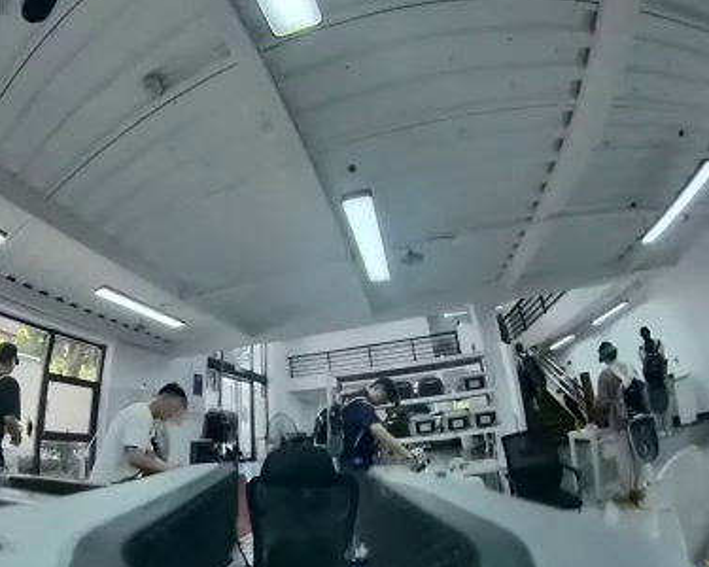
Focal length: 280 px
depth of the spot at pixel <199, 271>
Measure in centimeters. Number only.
261.0

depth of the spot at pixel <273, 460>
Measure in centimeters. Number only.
103.8

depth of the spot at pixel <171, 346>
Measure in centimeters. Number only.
410.5

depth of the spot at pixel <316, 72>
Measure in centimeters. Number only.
134.7

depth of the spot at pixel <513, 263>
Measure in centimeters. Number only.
331.4

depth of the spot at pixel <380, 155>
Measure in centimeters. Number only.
190.0

